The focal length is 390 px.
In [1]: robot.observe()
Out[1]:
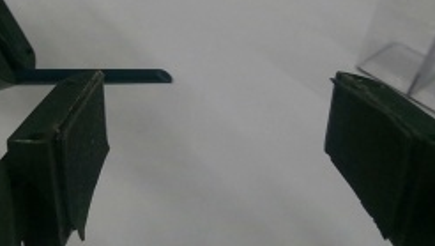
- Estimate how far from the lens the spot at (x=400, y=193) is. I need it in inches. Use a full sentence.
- The picture puts the spot at (x=400, y=193) at a depth of 3.1 in.
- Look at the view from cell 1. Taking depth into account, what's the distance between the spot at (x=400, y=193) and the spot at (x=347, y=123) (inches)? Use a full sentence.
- Going straight from the spot at (x=400, y=193) to the spot at (x=347, y=123) covers 0.9 in.
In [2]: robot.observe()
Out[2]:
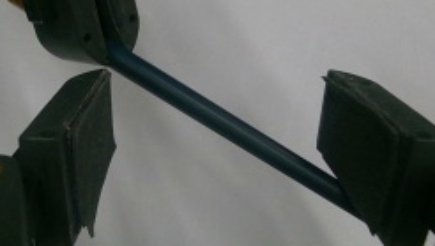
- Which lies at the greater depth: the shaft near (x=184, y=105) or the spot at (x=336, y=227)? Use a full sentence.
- Comparing how far the shaft near (x=184, y=105) and the spot at (x=336, y=227) are from the camera, the farther is the spot at (x=336, y=227).
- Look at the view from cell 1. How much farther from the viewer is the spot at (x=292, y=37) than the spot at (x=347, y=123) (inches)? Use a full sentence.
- The spot at (x=292, y=37) is farther from the camera than the spot at (x=347, y=123) by 8.7 in.
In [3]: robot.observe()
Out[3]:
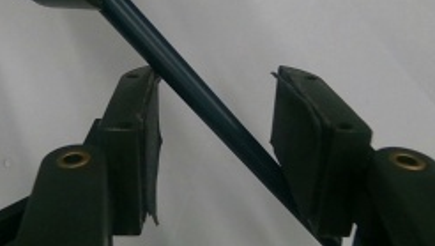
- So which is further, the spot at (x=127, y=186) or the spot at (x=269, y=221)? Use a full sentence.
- Of the spot at (x=127, y=186) and the spot at (x=269, y=221), the camera is farther from the spot at (x=269, y=221).
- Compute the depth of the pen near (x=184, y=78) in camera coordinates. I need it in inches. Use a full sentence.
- The pen near (x=184, y=78) is at a depth of 3.4 in.
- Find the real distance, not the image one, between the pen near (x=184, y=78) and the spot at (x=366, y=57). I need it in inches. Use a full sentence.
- The distance from the pen near (x=184, y=78) to the spot at (x=366, y=57) is 6.4 in.
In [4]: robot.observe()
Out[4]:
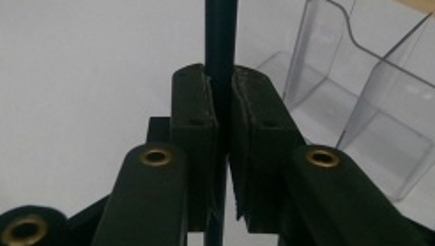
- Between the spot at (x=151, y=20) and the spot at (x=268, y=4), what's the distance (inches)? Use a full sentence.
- The spot at (x=151, y=20) and the spot at (x=268, y=4) sit about 5.8 in from each other.
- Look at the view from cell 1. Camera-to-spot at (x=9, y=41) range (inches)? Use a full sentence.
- The camera sees the spot at (x=9, y=41) at a depth of 6.8 in.
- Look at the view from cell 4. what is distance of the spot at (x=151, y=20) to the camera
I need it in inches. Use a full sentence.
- The spot at (x=151, y=20) is at a depth of 12.6 in.
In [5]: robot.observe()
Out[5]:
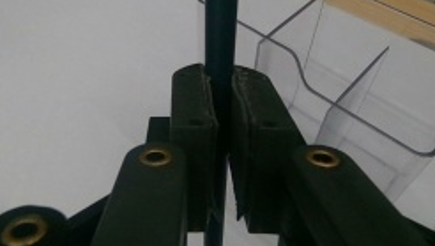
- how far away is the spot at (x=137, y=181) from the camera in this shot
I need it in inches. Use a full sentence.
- From the look of it, the spot at (x=137, y=181) is 2.6 in from the camera.
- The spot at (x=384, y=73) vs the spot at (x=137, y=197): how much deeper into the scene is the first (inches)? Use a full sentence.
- The difference in camera distance, the spot at (x=384, y=73) minus the spot at (x=137, y=197), is 6.0 in.
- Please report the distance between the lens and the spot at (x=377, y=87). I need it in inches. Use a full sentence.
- From the viewpoint of this photo, the spot at (x=377, y=87) is 8.8 in away.
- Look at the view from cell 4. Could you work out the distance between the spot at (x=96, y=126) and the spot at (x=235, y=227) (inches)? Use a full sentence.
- The distance from the spot at (x=96, y=126) to the spot at (x=235, y=227) is 4.4 in.
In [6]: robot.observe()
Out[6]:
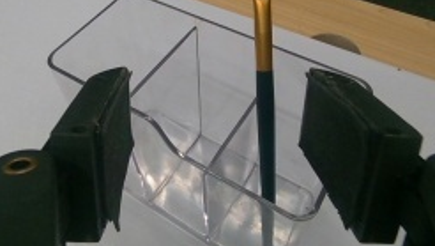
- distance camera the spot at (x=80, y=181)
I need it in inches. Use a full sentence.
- From where the picture was taken, the spot at (x=80, y=181) is about 2.9 in away.
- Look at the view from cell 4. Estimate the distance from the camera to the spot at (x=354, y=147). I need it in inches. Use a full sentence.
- The range from the camera to the spot at (x=354, y=147) is 8.8 in.
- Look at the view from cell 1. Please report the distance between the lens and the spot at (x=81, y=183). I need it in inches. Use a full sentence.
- The spot at (x=81, y=183) lies at roughly 3.2 in from the camera.
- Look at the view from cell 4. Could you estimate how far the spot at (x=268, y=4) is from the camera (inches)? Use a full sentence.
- Relative to the camera, the spot at (x=268, y=4) sits at a depth of 8.0 in.
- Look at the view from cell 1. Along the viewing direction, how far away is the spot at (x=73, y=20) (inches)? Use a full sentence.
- The picture puts the spot at (x=73, y=20) at a depth of 12.4 in.
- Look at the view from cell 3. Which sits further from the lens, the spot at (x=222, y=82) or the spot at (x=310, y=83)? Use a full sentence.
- Comparing the spot at (x=222, y=82) and the spot at (x=310, y=83), the more distant object is the spot at (x=222, y=82).
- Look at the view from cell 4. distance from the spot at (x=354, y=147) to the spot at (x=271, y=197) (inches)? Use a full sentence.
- The 3D distance between the spot at (x=354, y=147) and the spot at (x=271, y=197) comes to 6.1 in.
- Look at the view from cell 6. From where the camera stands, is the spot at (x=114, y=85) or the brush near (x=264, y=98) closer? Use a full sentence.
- Checking the spot at (x=114, y=85) against the brush near (x=264, y=98), the one with less depth is the spot at (x=114, y=85).
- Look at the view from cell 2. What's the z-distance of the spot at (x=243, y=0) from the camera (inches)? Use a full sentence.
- From the lens, the spot at (x=243, y=0) is about 10.0 in away.
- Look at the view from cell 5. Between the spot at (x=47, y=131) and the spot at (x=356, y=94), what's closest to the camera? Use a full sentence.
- When the spot at (x=47, y=131) and the spot at (x=356, y=94) are compared by distance to the camera, the closer is the spot at (x=356, y=94).
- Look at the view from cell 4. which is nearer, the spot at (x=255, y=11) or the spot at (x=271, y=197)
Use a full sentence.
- Comparing the spot at (x=255, y=11) and the spot at (x=271, y=197), the smaller distance from the camera belongs to the spot at (x=271, y=197).
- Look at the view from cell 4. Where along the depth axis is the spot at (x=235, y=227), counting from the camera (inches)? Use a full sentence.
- The camera sees the spot at (x=235, y=227) at a depth of 8.6 in.
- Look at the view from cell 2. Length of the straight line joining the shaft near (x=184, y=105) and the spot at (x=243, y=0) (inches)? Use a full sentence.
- From the shaft near (x=184, y=105) to the spot at (x=243, y=0) it is 6.9 in.
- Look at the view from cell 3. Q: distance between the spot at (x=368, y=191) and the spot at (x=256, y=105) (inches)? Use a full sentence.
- The 3D distance between the spot at (x=368, y=191) and the spot at (x=256, y=105) comes to 4.2 in.
